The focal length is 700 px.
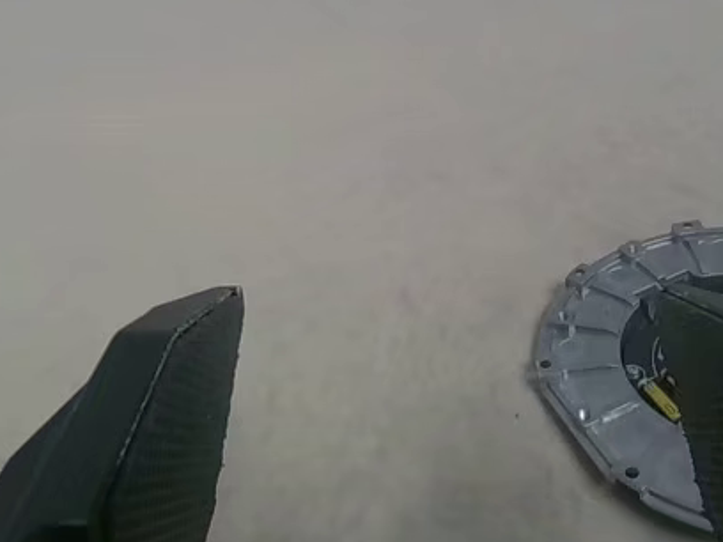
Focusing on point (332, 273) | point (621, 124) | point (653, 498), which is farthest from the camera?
point (621, 124)

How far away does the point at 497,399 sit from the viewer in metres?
0.17

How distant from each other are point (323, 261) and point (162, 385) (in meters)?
0.14

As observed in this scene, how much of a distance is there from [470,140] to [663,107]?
9.3 cm

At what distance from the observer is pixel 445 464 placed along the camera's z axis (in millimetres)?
159

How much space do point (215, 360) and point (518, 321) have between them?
0.12 metres

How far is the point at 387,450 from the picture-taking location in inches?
6.35

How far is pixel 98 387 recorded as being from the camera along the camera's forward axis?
70 millimetres

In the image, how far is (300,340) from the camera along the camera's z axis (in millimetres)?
187

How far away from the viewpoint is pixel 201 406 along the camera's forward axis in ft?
0.27

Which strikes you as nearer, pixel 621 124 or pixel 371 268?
pixel 371 268

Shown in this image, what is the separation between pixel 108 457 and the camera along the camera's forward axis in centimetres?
6.3

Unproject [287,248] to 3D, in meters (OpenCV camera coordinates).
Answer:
(-0.023, -0.007, 0.217)

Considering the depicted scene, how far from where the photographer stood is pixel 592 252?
0.22 meters

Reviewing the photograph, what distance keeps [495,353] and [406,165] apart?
0.09 meters

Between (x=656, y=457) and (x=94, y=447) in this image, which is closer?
(x=94, y=447)

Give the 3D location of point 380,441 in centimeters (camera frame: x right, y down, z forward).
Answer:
(0.4, 3.9, 16.3)

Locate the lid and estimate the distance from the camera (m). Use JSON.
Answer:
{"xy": [610, 369], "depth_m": 0.170}
